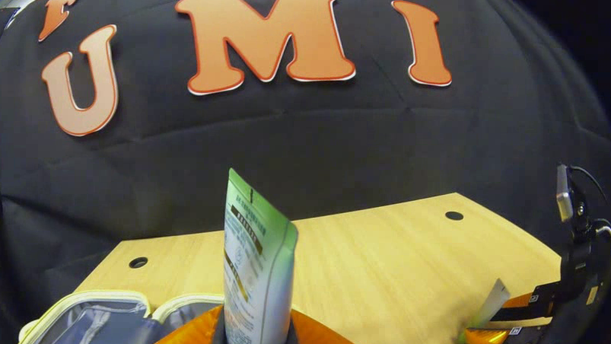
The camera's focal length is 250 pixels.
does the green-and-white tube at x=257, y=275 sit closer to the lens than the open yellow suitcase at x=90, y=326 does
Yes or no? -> yes
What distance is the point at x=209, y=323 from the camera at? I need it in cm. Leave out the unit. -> 9.6
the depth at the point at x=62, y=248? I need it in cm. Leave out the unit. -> 46.8
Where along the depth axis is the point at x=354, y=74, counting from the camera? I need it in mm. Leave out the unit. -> 541
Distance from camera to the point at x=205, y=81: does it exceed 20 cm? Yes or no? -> yes
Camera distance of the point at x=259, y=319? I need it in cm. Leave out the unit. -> 8.3
